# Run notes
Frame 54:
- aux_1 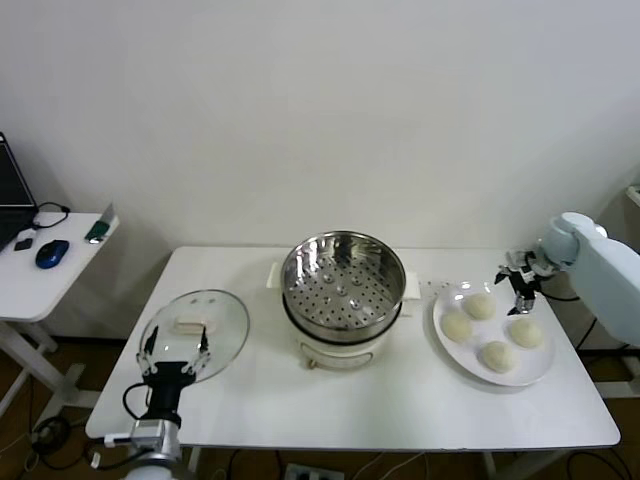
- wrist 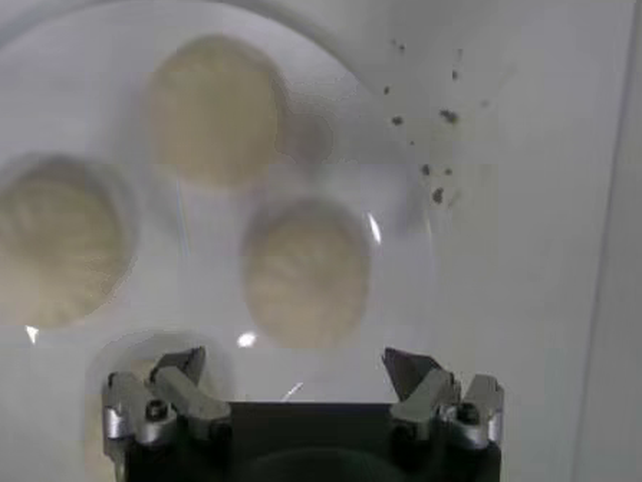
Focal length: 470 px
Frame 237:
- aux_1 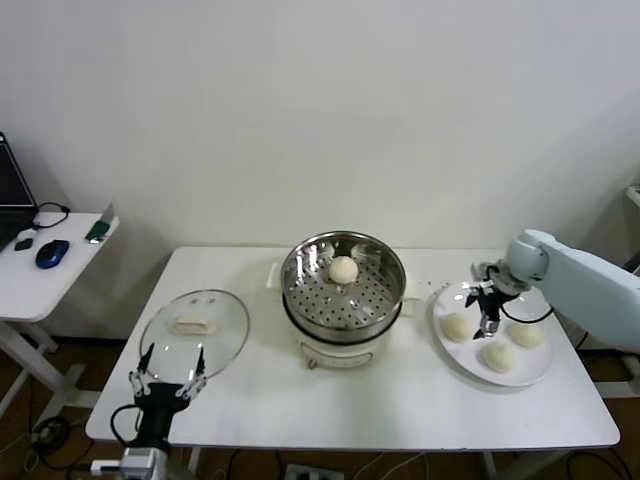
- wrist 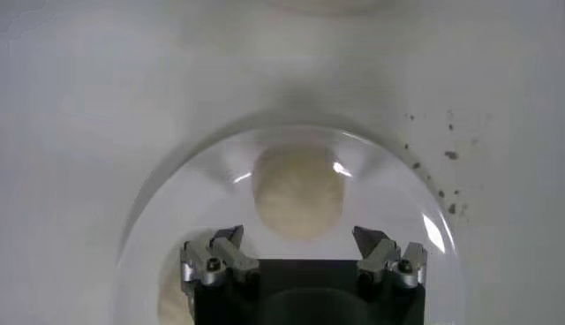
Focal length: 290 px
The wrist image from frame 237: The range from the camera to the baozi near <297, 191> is 272 mm.
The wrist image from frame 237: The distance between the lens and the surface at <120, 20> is 267 mm.
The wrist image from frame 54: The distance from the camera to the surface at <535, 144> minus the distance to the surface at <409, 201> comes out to 52 mm.
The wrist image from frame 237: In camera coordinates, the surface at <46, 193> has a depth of 258 mm.
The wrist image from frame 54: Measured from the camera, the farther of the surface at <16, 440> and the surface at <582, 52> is the surface at <582, 52>.
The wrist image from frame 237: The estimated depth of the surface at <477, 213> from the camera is 302 mm.
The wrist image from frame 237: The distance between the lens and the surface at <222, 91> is 276 mm.
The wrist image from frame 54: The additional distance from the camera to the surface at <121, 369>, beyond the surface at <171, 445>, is 142 mm.
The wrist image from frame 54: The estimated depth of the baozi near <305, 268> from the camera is 313 mm.
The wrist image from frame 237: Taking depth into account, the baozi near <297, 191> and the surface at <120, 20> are 230 mm apart.
